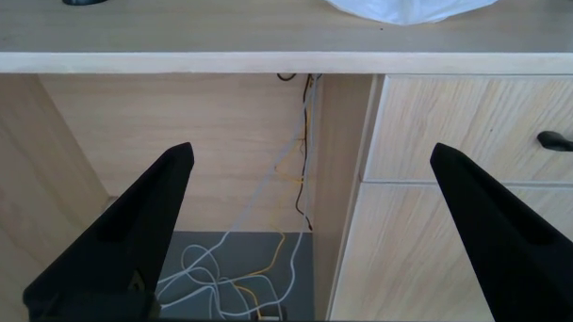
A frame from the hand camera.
Query: Tell me the distance from the viewpoint to the spot at pixel (x=211, y=218).
Result: 1115 mm
Query: Tell me the distance from the viewpoint to the spot at pixel (x=313, y=247).
Result: 995 mm
Query: Tell me the distance from the viewpoint to the spot at pixel (x=477, y=125).
Result: 263 mm
Query: Tell me the distance from the viewpoint to the spot at pixel (x=386, y=75).
Result: 235 mm
Query: Tell me the distance from the viewpoint to the spot at pixel (x=304, y=135).
Result: 818 mm
Query: Tell me the distance from the viewpoint to the spot at pixel (x=245, y=184).
Result: 986 mm
Query: What distance separates the spot at pixel (x=352, y=103) from the camera?
Result: 338 mm
Query: How far is the spot at pixel (x=386, y=75) away from the spot at pixel (x=211, y=218)?
Result: 983 mm
